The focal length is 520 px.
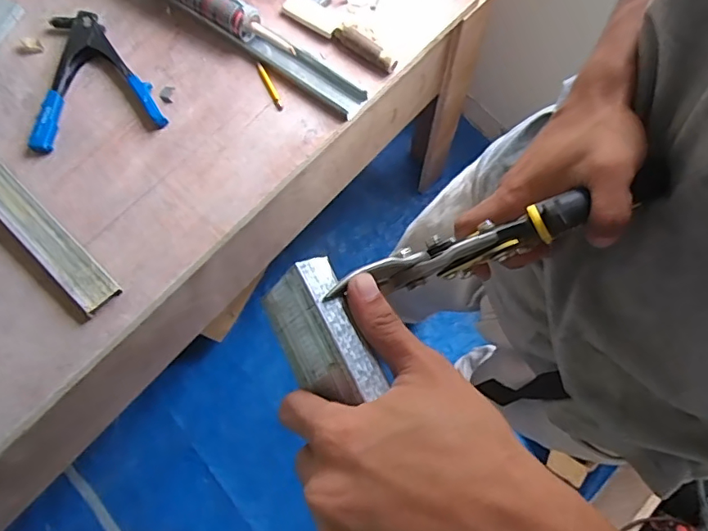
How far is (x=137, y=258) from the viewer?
0.75 meters

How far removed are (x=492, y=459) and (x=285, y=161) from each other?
64.1cm

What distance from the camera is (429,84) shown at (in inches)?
39.33

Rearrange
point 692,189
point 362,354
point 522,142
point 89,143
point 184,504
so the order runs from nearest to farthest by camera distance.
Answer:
point 362,354
point 692,189
point 522,142
point 89,143
point 184,504

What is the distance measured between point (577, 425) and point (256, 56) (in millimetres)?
715

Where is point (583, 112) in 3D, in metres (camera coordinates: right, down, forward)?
(0.146, -0.097, 0.323)

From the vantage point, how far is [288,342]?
0.910 feet

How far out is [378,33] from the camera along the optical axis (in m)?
0.85

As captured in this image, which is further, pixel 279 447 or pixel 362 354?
pixel 279 447

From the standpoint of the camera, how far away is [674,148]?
0.992ft

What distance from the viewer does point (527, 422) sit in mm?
575

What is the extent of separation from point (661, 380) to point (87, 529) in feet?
4.63

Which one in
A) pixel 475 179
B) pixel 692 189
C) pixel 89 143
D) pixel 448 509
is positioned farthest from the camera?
pixel 89 143

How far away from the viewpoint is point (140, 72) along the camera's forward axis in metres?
0.85

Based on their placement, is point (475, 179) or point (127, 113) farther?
point (127, 113)

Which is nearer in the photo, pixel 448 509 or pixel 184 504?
pixel 448 509

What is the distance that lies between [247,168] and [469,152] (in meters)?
1.01

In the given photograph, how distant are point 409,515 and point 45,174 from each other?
784 millimetres

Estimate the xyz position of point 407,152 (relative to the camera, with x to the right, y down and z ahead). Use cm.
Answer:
(15.4, -32.6, 148.5)

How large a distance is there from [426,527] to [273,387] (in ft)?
3.98

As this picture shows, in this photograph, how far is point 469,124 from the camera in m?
1.60

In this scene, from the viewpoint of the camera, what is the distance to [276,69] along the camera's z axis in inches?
32.42

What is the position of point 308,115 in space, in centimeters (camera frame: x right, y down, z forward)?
(-6.9, -23.3, 80.6)
